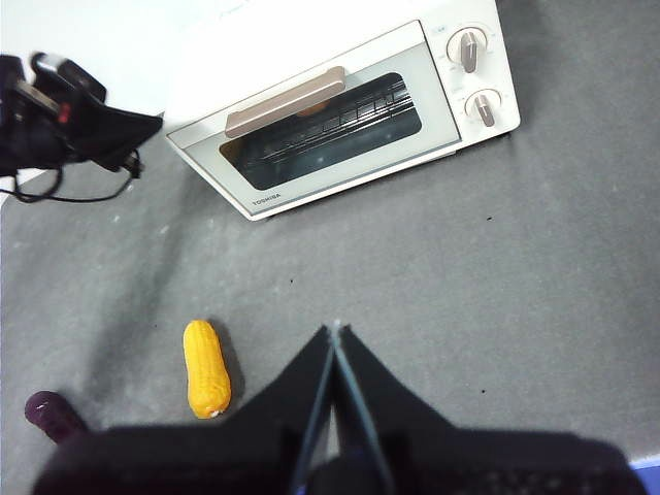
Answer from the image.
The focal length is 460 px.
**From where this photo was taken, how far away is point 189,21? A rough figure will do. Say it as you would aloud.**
Eighty centimetres

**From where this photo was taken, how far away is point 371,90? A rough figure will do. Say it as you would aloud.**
Forty-seven centimetres

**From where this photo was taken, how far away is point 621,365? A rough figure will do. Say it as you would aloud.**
Thirty-eight centimetres

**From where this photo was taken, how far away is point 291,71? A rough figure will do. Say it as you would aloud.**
Forty-five centimetres

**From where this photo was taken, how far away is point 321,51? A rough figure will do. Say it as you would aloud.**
Forty-four centimetres

